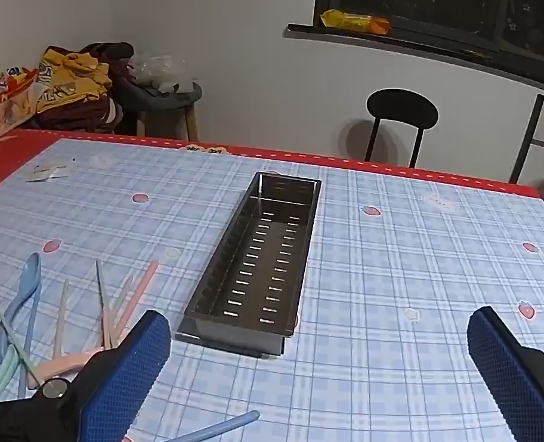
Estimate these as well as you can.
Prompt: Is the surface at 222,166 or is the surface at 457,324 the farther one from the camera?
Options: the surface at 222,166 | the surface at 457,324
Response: the surface at 222,166

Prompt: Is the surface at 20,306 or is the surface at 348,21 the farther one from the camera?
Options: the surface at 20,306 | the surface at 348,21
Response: the surface at 348,21

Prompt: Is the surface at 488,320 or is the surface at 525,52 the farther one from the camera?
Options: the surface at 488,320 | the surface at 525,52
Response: the surface at 525,52

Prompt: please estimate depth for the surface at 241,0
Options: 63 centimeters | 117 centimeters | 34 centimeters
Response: 117 centimeters

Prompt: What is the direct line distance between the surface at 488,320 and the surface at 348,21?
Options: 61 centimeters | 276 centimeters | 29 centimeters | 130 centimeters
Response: 130 centimeters

